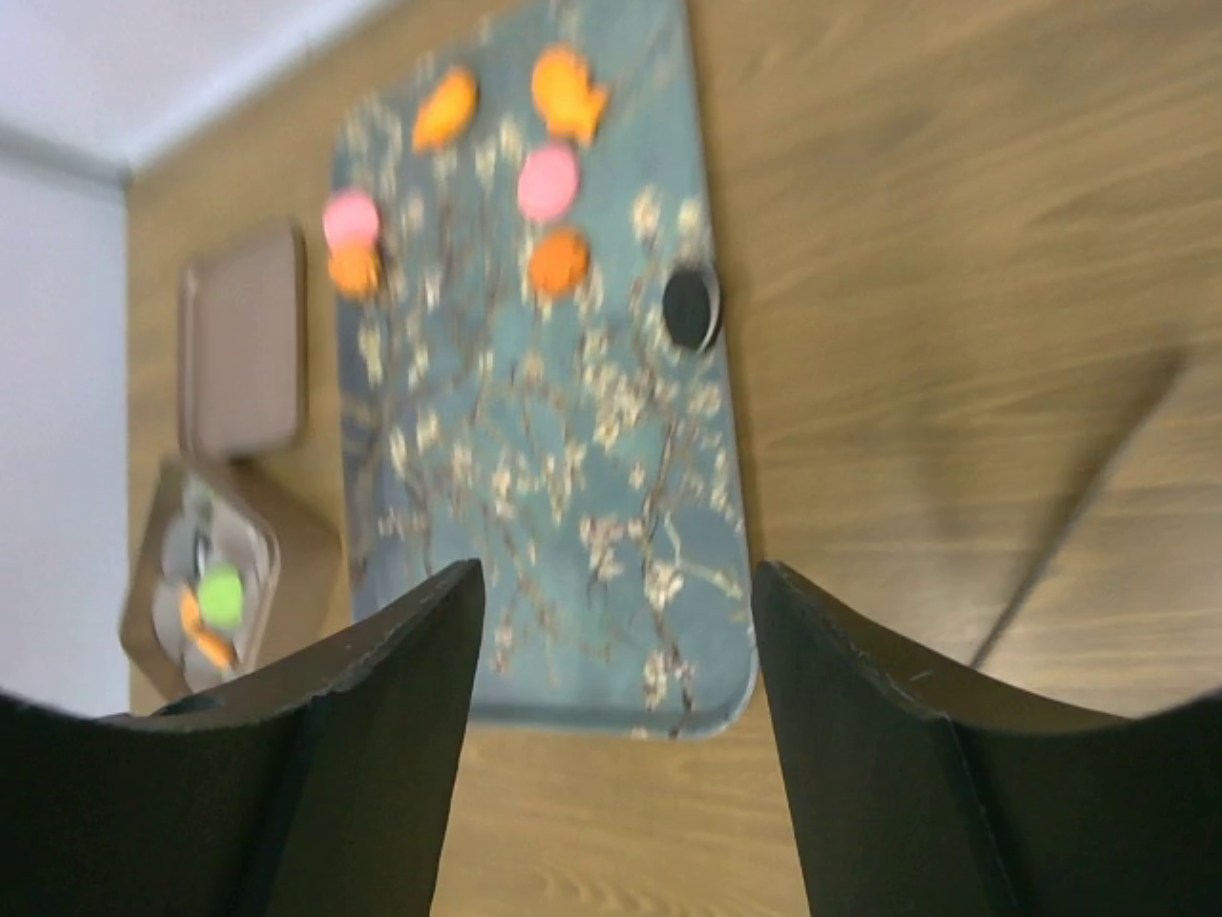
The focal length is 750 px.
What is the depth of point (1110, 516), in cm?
30.4
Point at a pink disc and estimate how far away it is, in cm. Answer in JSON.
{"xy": [548, 180], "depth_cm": 45.5}
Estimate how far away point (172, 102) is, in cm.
71.8
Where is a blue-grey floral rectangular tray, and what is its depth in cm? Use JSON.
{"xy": [531, 434], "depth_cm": 46.3}
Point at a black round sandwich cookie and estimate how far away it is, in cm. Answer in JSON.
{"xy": [694, 291], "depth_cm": 37.8}
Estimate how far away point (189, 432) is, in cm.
69.5
